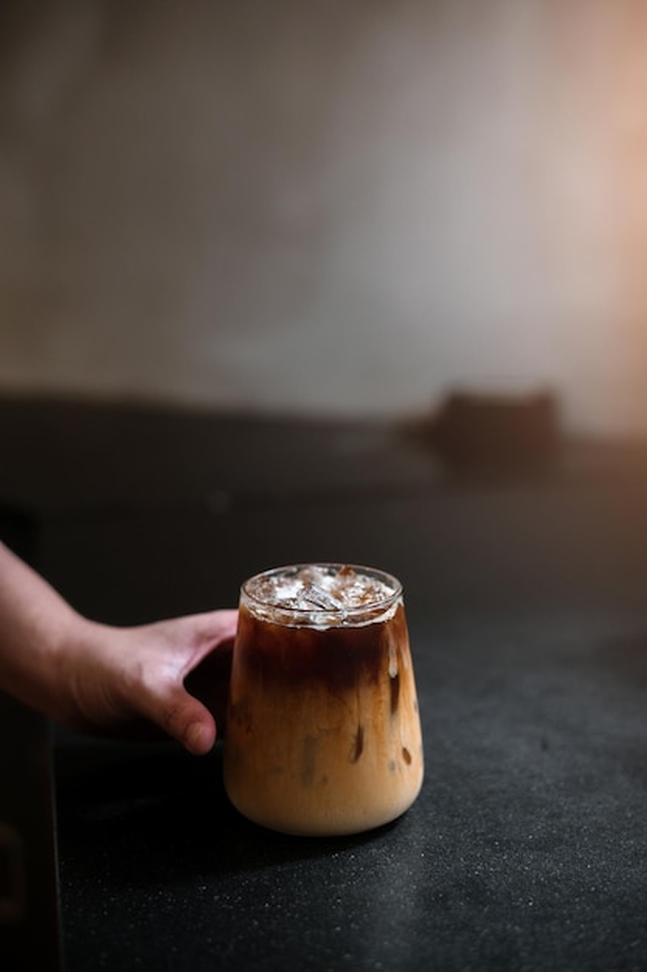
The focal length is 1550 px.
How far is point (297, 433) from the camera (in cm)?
95.6
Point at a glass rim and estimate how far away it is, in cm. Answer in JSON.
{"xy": [325, 610], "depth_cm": 63.9}
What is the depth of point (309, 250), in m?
0.93
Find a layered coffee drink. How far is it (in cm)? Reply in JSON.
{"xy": [323, 701], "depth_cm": 63.5}
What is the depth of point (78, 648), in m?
0.73
